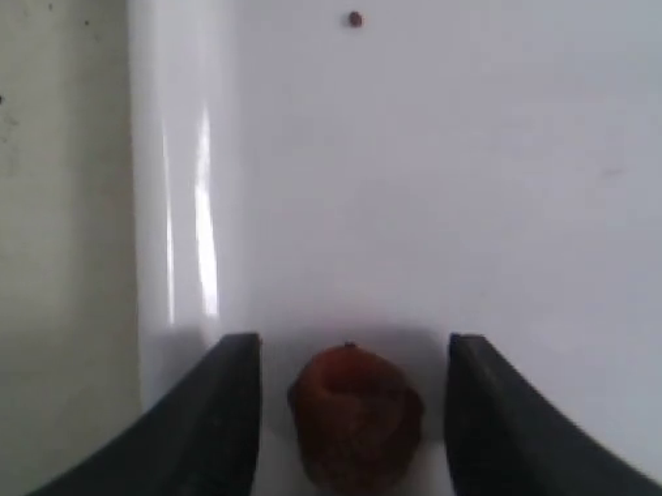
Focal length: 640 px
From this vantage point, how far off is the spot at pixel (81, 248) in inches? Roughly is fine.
6 inches
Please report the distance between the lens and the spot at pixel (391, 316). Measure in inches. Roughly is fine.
5 inches
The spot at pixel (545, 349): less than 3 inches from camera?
nope
